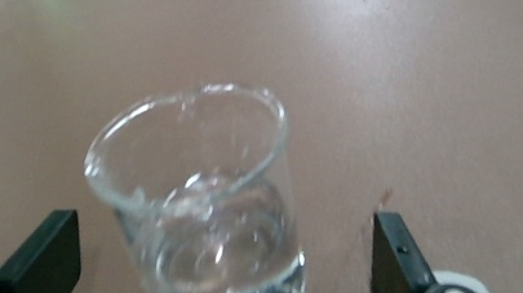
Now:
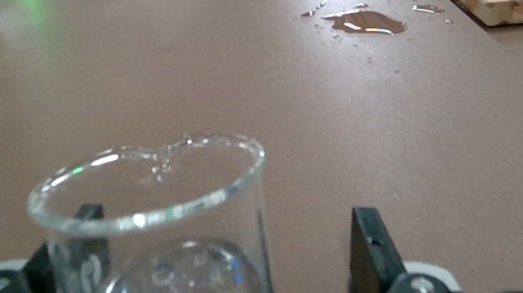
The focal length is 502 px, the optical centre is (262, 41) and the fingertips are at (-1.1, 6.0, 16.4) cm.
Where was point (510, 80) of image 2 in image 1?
[486, 14]
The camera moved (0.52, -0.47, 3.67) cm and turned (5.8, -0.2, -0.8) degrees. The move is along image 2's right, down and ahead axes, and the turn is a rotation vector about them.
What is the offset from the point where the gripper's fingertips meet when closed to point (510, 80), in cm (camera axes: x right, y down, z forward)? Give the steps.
Match in image 1: (486, 14)
Lens distortion: small
Without the rotation = (486, 14) rotated by (-5.8, 0.2, 0.8) degrees = (488, 68)
Shift in x = 488 - 510 = -22 px
Pixels from centre = 488 - 262 = 226 px
Depth = (focal length · move right - pixels from centre · move ahead) / shift = (502 · 0.52 - 226 · 3.67) / (-22) = (261.04 - 829.42) / (-22) = -568.38 / (-22) = 25.8 cm
Right of the camera ≈ 12.9 cm
Down from the camera ≈ 2.1 cm
From the fingertips = (right, down, depth) - fingertips = (12.9, 2.1, 25.8) - (-1.1, 6.0, 16.4) = (14.0, -3.9, 9.4) cm
Between the fingers? no
